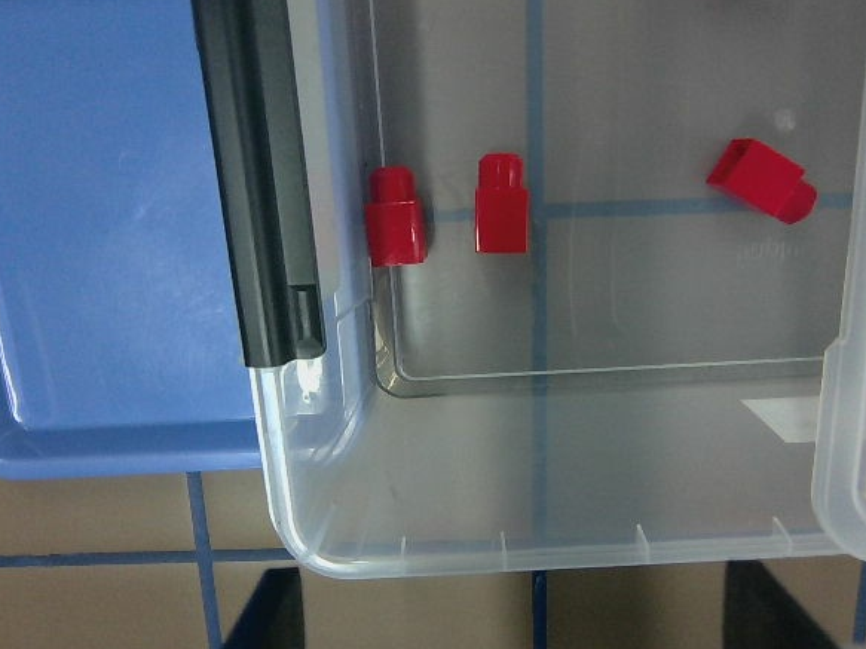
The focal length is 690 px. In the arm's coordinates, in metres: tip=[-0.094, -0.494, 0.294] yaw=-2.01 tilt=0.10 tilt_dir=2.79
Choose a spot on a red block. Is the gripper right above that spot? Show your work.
Red block: pixel (753, 173)
Where the gripper would land: (473, 323)
Offset right in the picture ≈ 0.162 m
Offset up in the picture ≈ 0.092 m
Picture right, in the arm's axes = (cos(yaw), sin(yaw)) = (cos(-2.01), sin(-2.01)) = (-0.425, -0.905)
Picture up, in the arm's axes = (-sin(yaw), cos(yaw)) = (0.905, -0.425)
Move = offset right * picture right + offset up * picture up = 0.162 * (-0.425, -0.905) + 0.092 * (0.905, -0.425) = (0.014, -0.186) m
Goal = tip + move = (-0.094, -0.494) + (0.014, -0.186) = (-0.080, -0.680) m
Distance to move = sqrt(0.014^2 + (-0.186)^2) = 0.187 m
Lined up (within 0.02 m)? 0.187 >= 0.02, so no
